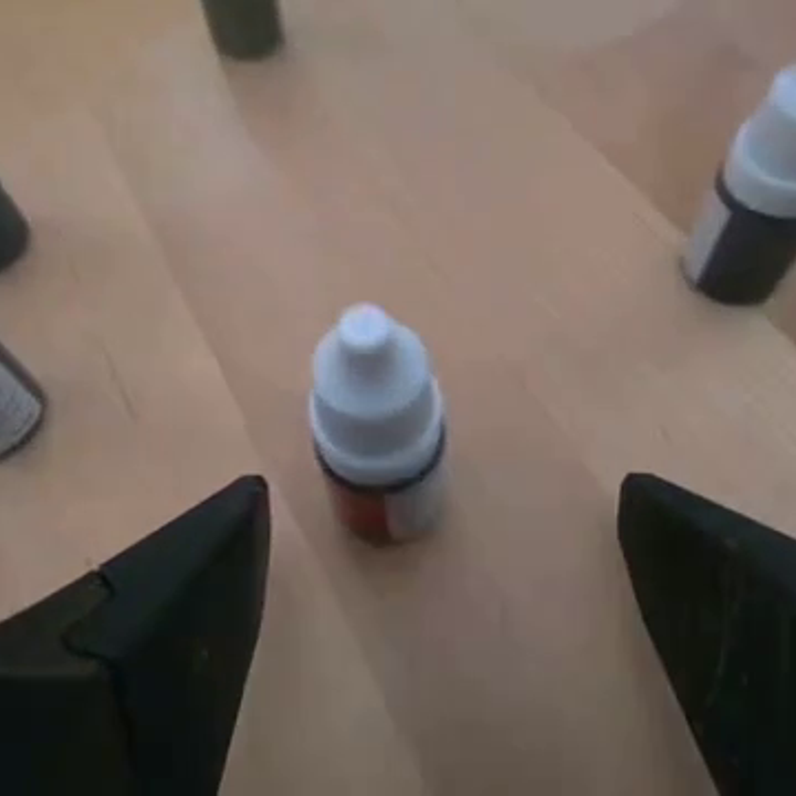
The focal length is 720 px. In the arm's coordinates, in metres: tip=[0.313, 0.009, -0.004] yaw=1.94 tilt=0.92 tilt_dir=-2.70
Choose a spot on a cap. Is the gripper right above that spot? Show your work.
Cap: pixel (376, 401)
Where the gripper would land: (451, 516)
Gap right in the picture ≈ -0.007 m
Gap up in the picture ≈ 0.001 m
Picture right, in the arm's axes = (cos(yaw), sin(yaw)) = (cos(1.94), sin(1.94)) = (-0.361, 0.933)
Picture up, in the arm's axes = (-sin(yaw), cos(yaw)) = (-0.933, -0.361)
Move = gap right × picture right + gap up × picture up = -0.007 × (-0.361, 0.933) + 0.001 × (-0.933, -0.361) = (0.002, -0.007) m
New position = tip + move = (0.313, 0.009) + (0.002, -0.007) = (0.315, 0.002) m
Distance to move = √(0.002² + (-0.007)²) = 0.007 m
Lined up (within 0.02 m)? 0.007 < 0.02, so yes
